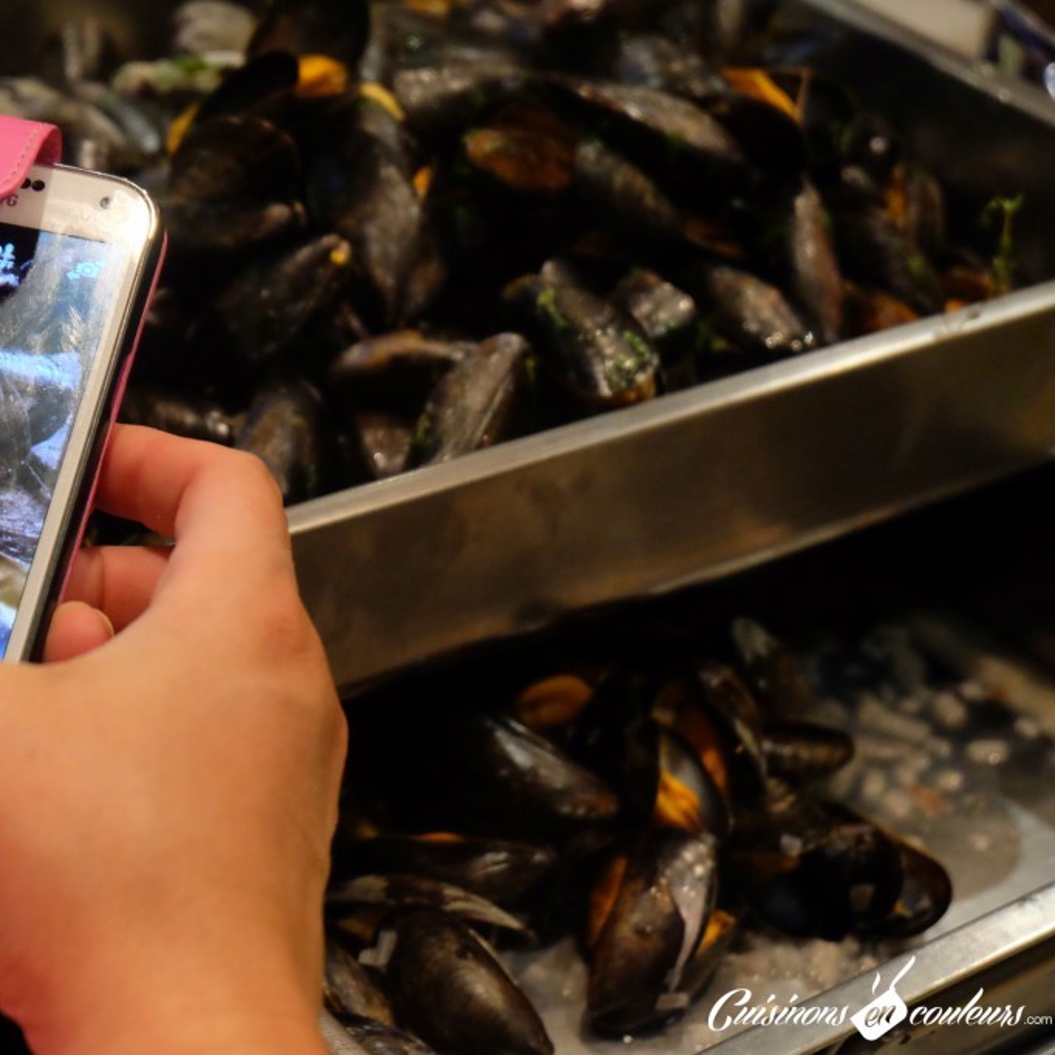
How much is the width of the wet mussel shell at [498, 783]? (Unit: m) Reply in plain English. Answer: I'd put it at 0.030 metres.
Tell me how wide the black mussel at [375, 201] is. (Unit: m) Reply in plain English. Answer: I'd say 0.030 metres.
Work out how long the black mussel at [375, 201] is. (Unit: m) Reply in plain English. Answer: 0.065 metres end to end.
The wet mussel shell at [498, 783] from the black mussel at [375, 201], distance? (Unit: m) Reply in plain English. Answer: I get 0.172 metres.
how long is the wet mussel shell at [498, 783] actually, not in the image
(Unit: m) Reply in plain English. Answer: Looks like 0.055 metres.
